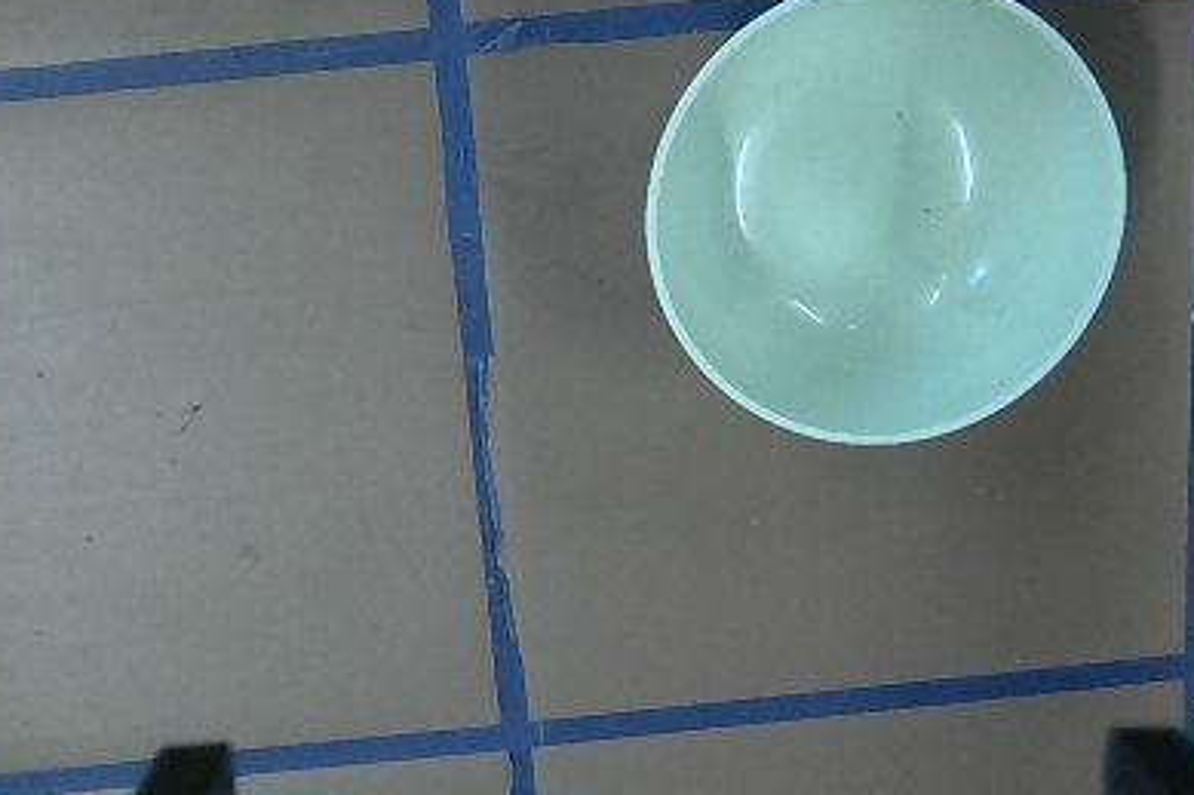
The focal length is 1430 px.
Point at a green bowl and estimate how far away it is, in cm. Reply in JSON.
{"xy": [888, 201], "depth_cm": 45.3}
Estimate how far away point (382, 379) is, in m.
0.47
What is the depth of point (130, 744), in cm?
49.4
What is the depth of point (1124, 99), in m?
0.45
